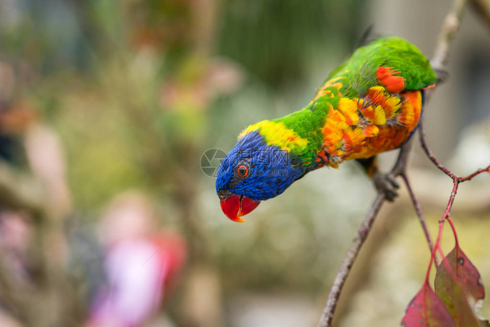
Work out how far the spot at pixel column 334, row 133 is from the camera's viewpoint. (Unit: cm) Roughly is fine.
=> The camera is 35 cm from the spot at pixel column 334, row 133.
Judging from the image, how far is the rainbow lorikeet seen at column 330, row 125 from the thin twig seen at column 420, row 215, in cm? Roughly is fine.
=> Around 10 cm.
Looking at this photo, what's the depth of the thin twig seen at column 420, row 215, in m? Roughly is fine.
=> About 0.38 m from the camera.
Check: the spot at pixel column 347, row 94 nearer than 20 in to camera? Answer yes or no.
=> Yes
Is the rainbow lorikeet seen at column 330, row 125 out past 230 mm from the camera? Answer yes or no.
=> Yes
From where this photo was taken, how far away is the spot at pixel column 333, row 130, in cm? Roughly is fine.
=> Close to 35 cm.
